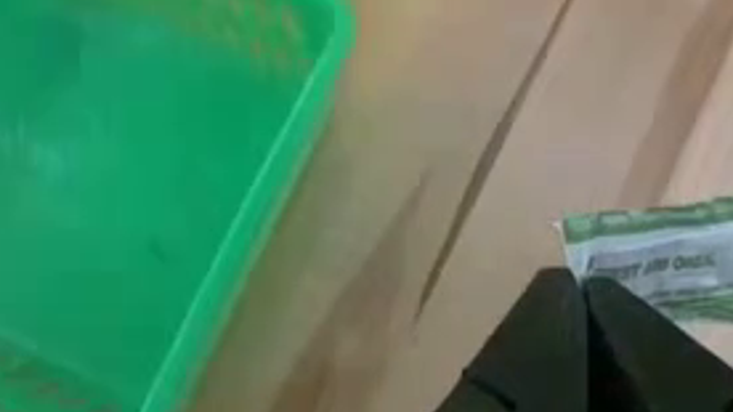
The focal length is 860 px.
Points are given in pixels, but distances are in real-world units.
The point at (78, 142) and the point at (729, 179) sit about 6.7 inches from each other.
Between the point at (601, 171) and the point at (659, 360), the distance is 5.7 inches.
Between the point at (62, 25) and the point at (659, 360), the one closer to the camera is the point at (659, 360).
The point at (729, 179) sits 8.3 inches from the camera.
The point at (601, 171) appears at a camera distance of 8.5 inches.
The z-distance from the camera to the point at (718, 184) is 8.3 inches.
